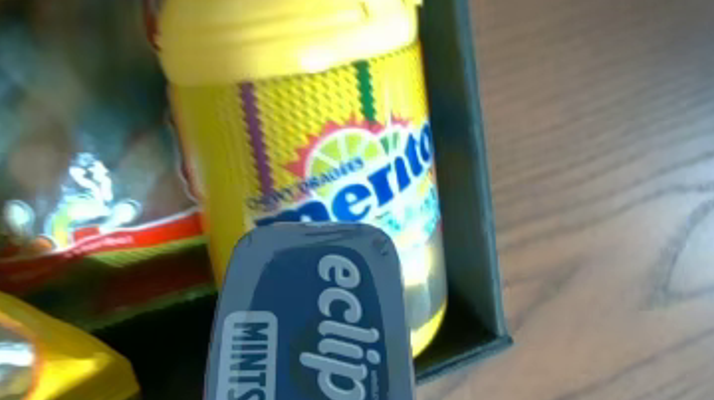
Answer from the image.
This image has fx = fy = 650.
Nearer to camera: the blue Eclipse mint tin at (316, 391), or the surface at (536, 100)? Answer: the blue Eclipse mint tin at (316, 391)
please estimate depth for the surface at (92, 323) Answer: 17.3 cm
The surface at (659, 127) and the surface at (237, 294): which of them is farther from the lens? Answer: the surface at (659, 127)
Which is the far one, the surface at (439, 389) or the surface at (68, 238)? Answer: the surface at (439, 389)
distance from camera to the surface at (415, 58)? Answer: 13.3 cm
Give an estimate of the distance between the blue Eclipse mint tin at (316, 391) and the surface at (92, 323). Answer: 12.3 cm
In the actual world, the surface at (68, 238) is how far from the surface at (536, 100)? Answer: 17.4 cm
